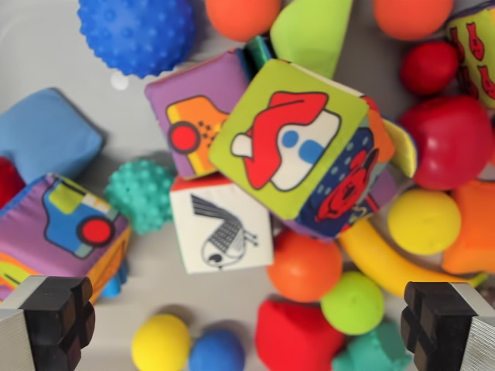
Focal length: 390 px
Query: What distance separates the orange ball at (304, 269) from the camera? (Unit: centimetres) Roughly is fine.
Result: Approximately 35 cm.
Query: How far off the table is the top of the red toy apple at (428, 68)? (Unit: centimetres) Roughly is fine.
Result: Approximately 3 cm.
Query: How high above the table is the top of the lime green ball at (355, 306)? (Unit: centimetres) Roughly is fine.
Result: Approximately 5 cm.
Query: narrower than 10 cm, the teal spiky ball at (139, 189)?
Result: Yep.
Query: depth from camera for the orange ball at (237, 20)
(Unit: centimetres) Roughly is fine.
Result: Approximately 30 cm.
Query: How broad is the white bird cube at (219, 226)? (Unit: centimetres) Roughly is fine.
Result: Approximately 8 cm.
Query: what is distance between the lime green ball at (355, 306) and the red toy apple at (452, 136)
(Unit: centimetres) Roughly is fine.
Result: Approximately 18 cm.
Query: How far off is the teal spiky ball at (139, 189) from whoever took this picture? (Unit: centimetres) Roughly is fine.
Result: Approximately 34 cm.
